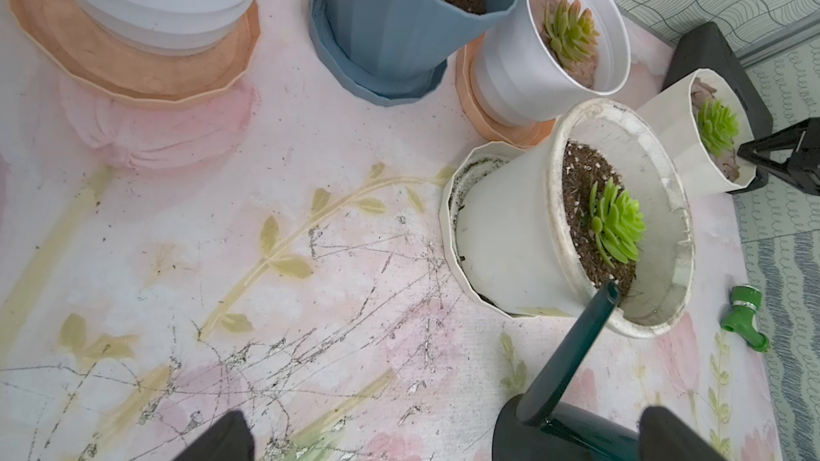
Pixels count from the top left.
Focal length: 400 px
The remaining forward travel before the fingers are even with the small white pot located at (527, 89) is 301 millimetres.
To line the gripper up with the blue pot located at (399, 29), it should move 33 millimetres left and 62 millimetres up.
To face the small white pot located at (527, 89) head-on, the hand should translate 73 millimetres right and 11 millimetres up.
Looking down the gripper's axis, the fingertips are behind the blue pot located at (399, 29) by 250 millimetres.
